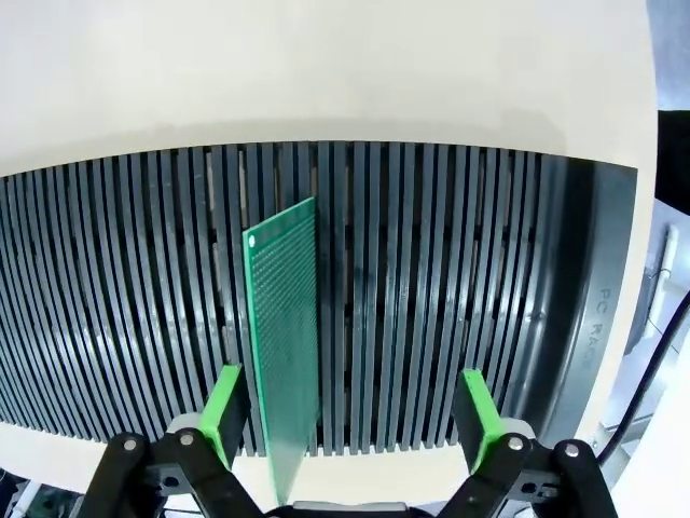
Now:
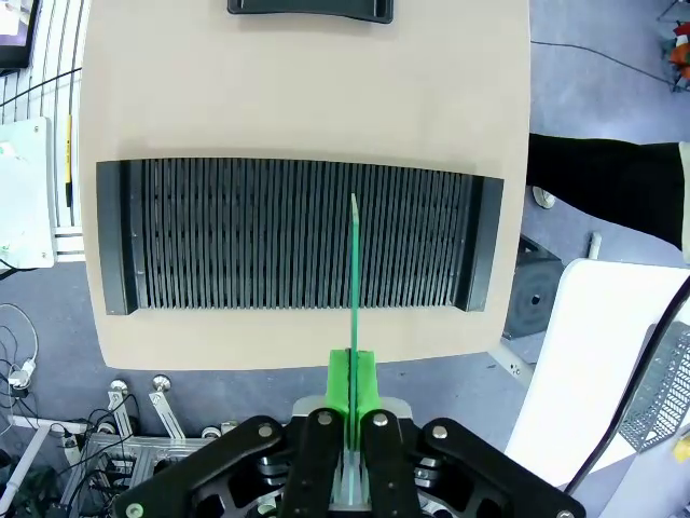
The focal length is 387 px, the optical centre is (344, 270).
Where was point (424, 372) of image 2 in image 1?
hidden
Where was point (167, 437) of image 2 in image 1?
hidden
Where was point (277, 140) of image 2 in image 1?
[108, 118]
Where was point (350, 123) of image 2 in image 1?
[257, 52]
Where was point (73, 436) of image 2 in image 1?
hidden
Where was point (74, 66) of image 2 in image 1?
out of view
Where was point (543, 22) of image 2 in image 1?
out of view
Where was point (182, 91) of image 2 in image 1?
out of view
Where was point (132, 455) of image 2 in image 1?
hidden
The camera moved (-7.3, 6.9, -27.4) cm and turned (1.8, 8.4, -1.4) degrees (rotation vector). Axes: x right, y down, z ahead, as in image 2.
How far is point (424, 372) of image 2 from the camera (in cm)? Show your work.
In image 1: hidden, so can't triangulate
Depth by eye ≈ 166.1 cm
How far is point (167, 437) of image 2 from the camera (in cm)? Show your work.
In image 1: hidden, so can't triangulate
Depth by eye ≈ 145.4 cm
